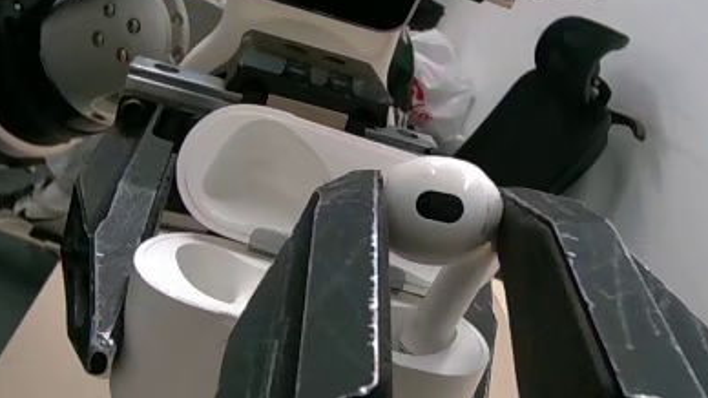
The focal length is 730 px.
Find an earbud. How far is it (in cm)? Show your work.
Position in the image: (446, 205)
Opposite edges: (402, 256), (495, 256)
Apparent span = 495 - 402 = 93 px
Physical span ≈ 1.3 cm
Distance from the camera = focal length · physical span / apparent span = 730 · 1.3 / 93 = 10.2 cm
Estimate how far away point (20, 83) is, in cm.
28.3
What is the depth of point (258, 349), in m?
0.063
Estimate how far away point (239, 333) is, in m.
0.066
